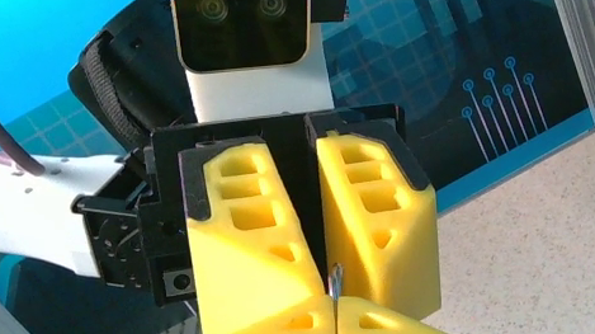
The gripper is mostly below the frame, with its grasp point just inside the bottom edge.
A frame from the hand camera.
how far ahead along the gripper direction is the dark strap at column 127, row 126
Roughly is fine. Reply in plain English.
Measured along the approach axis, the fingertips are short of the dark strap at column 127, row 126 by 16cm.
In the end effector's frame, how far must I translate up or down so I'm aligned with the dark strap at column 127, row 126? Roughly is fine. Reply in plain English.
For the arm to point straight at the dark strap at column 127, row 126, its up/down shift in the tool frame is 3cm down.
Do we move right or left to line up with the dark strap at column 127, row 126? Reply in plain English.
In the photo, the dark strap at column 127, row 126 is found to the left of the gripper.
